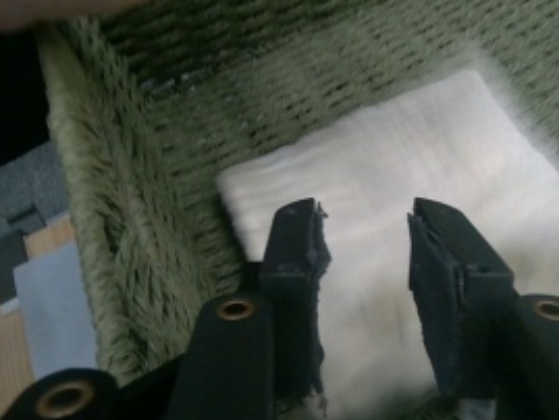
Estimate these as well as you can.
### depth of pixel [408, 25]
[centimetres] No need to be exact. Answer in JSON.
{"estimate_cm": 29}

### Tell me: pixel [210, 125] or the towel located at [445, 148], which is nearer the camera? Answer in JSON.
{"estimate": "towel located at [445, 148]"}

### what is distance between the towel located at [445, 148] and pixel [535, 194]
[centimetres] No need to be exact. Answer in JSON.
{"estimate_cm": 4}

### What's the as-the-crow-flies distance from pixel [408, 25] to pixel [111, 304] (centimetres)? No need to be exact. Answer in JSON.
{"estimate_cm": 27}

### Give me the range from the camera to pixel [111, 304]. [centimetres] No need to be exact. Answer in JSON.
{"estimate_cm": 10}

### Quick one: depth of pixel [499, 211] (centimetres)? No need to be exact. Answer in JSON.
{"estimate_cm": 19}

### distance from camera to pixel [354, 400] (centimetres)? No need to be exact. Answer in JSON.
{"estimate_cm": 17}

